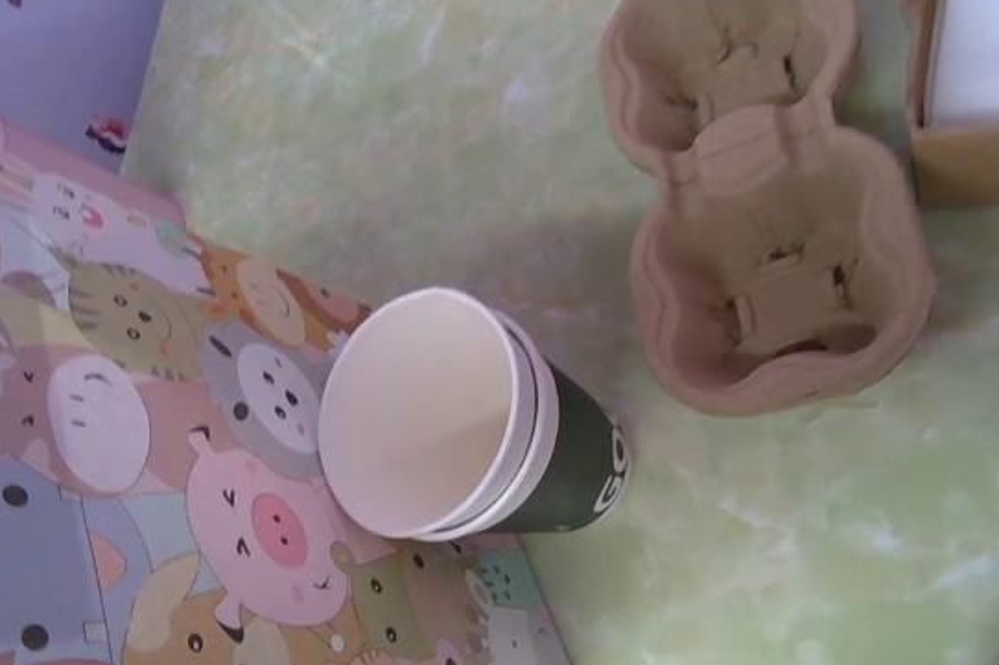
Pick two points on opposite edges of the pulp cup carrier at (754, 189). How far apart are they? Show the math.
True size: about 9.1 cm
Opposite edges: (655, 206), (897, 166)
Size in the image = sqrt((897 - 655)^2 + (206 - 166)^2) = 245 px
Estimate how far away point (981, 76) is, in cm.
26.7
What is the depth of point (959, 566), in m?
0.261
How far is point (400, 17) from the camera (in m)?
0.501
